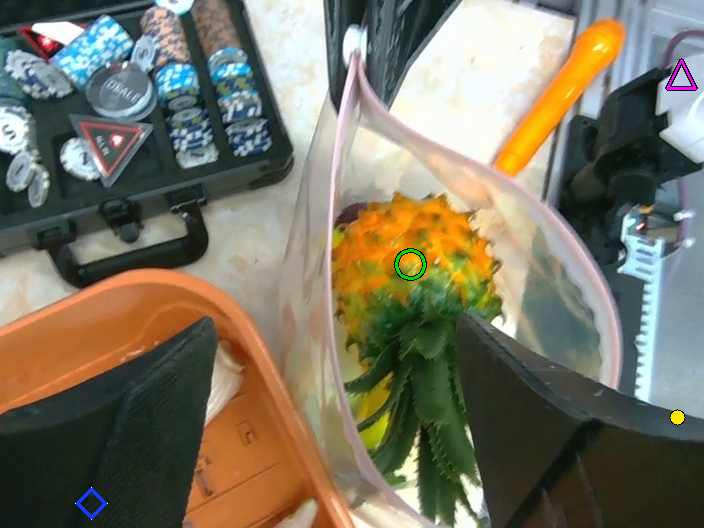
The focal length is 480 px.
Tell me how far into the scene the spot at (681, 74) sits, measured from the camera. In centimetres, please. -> 36.2 centimetres
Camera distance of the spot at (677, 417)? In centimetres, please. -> 7.5 centimetres
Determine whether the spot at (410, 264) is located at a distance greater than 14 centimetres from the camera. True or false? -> True
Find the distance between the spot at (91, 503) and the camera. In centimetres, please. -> 7.1 centimetres
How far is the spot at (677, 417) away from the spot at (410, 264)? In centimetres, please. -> 17.4 centimetres
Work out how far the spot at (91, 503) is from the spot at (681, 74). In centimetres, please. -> 44.7 centimetres
